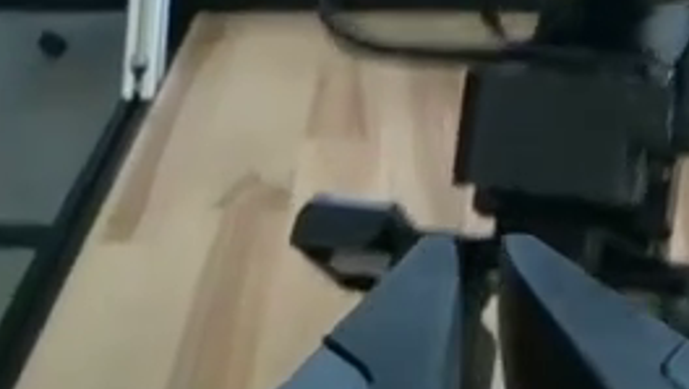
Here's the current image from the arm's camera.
Query: How much is the distance from pixel (280,116) to pixel (14,82) in centimetres? Round it.
Result: approx. 180 centimetres
Query: Quick one: depth of pixel (84,275) in centimetres? Round it.
Result: approx. 41 centimetres
Query: Does pixel (356,79) sit beyond the 80 centimetres mark from the camera?
Result: no
Query: What's the depth of pixel (160,1) in this frame in centimetres? Round it.
Result: approx. 54 centimetres
Query: Give me the depth of pixel (14,82). Measure in centimetres. Round it.
Result: approx. 212 centimetres
Query: Tell me how far into the scene pixel (280,116) sits, measured from the camera. Measure in centimetres. Round it.
Result: approx. 51 centimetres
